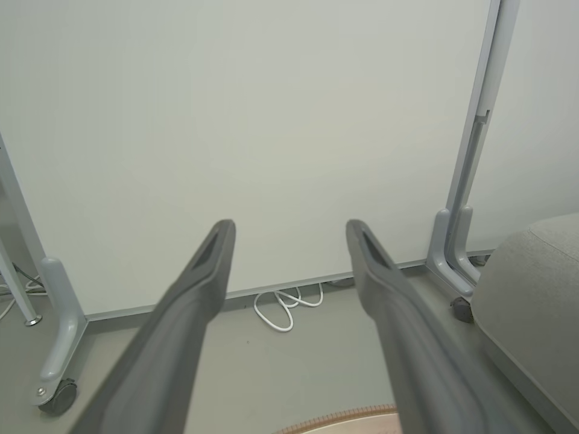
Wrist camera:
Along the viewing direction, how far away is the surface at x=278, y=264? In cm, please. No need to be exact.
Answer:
About 75 centimetres.
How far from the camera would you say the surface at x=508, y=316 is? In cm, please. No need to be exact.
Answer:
About 52 centimetres.
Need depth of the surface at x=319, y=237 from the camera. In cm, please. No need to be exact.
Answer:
About 74 centimetres.
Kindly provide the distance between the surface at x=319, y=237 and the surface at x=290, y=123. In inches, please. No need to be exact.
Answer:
About 11 inches.
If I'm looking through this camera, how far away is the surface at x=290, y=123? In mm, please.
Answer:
About 605 millimetres.
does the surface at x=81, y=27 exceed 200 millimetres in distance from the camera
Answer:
Yes.
